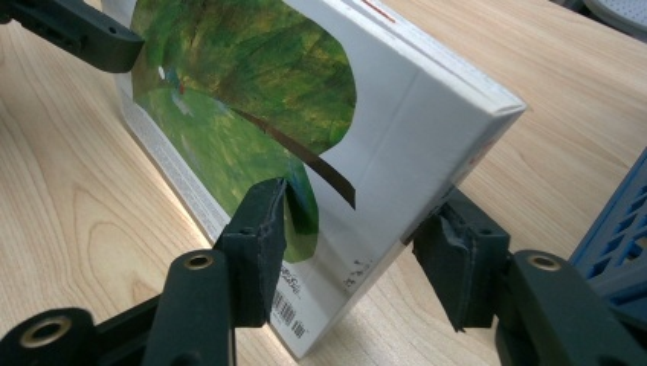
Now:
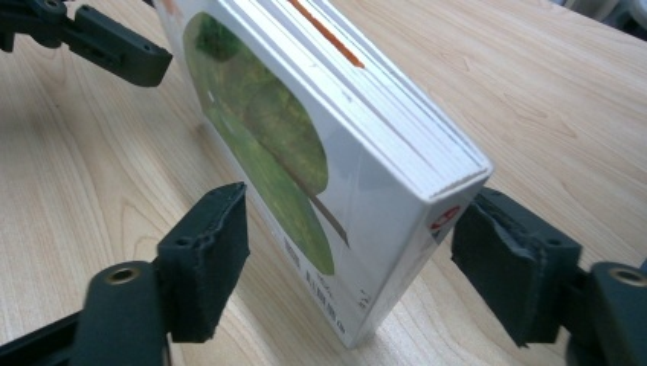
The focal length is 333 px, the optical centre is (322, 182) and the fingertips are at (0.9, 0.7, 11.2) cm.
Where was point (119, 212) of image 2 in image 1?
[71, 198]
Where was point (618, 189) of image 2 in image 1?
[570, 159]
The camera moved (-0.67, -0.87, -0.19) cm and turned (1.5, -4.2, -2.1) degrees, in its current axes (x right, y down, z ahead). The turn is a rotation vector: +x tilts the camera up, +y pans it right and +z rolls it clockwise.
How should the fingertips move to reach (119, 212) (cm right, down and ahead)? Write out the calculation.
Same point in image 1: (71, 198)
Lens distortion: small
Corrected for the turn = (71, 198) rotated by (-1.5, 4.2, 2.1) degrees = (107, 197)
Parallax in y = 197 - 212 = -15 px
Pixels from centre = 197 - 182 = 15 px
Depth = (focal length · move down - pixels from centre · move ahead) / parallax = (333 · (-0.87) - 15 · (-0.19)) / (-15) = (-289.71 - (-2.85)) / (-15) = -286.86 / (-15) = 19.1 cm
Right of the camera = (x - centre x) · depth / focal length = (119 - 322) · 19.1 / 333 = -11.6 cm
Down from the camera = (y - centre y) · depth / focal length = (212 - 182) · 19.1 / 333 = 1.7 cm
Offset = (right, down, depth) - fingertips = (-11.6, 1.7, 19.1) - (0.9, 0.7, 11.2) = (-12.5, 1.0, 7.9) cm
Is that point where the fingertips would close? no
